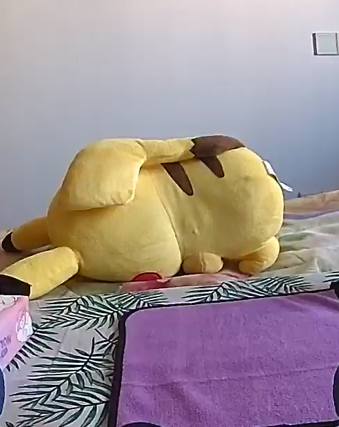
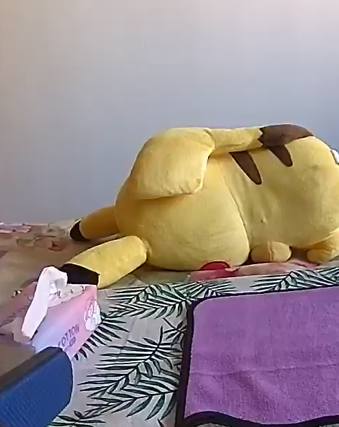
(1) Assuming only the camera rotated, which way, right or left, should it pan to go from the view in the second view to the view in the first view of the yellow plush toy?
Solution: right
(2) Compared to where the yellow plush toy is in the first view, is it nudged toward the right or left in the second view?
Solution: right
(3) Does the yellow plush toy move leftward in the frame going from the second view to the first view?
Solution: yes
